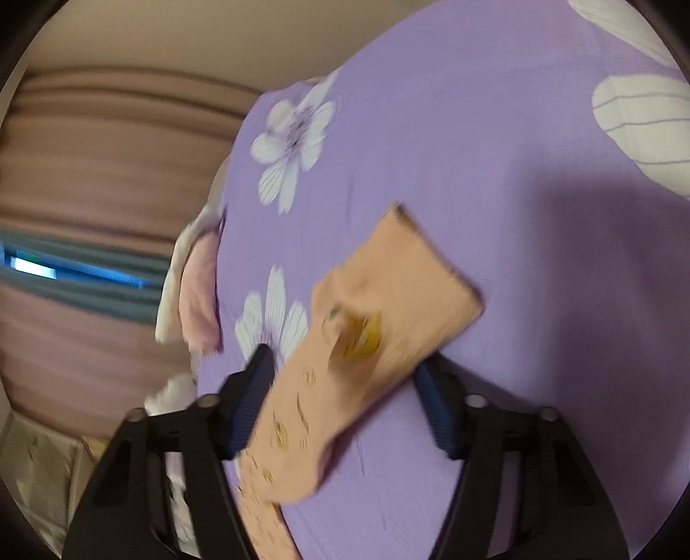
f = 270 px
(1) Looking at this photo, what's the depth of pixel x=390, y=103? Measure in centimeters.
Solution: 16.6
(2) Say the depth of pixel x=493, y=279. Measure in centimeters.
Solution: 9.4
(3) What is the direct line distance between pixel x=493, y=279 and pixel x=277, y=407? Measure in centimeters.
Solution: 24.2
